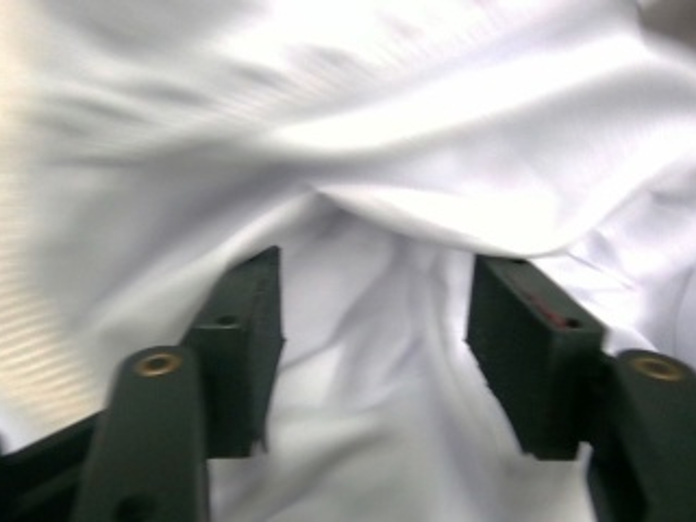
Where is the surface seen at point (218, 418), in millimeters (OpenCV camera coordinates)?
(-20, 24, 72)

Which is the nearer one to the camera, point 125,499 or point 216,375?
point 125,499

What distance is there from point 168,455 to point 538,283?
6.6 cm

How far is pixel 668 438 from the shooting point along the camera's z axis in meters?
0.055

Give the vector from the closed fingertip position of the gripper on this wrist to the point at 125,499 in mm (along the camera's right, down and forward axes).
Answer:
(-28, 16, -68)

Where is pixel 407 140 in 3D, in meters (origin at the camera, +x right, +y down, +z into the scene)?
(0.012, -0.025, 0.097)

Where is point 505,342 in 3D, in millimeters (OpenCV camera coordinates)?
(28, 15, 85)

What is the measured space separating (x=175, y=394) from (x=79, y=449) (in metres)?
0.015

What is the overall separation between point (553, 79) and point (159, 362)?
9.4 cm

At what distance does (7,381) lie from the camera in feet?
0.542

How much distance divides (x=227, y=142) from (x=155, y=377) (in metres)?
0.051

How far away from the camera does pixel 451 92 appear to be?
99 mm

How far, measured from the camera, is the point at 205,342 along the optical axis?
0.071m

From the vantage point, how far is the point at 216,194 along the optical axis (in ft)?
0.325

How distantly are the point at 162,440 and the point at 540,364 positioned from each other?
0.181 ft

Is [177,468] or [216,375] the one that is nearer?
[177,468]

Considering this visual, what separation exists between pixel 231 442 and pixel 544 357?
0.163ft

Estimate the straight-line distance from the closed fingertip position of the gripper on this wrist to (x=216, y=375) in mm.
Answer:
50

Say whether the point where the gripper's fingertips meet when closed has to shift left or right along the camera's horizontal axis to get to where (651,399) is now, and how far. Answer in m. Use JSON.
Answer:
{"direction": "right", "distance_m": 0.033}

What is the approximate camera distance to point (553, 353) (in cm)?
7.1

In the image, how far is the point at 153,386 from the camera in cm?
6.2

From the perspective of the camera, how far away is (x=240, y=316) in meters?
0.075

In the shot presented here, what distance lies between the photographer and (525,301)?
79mm
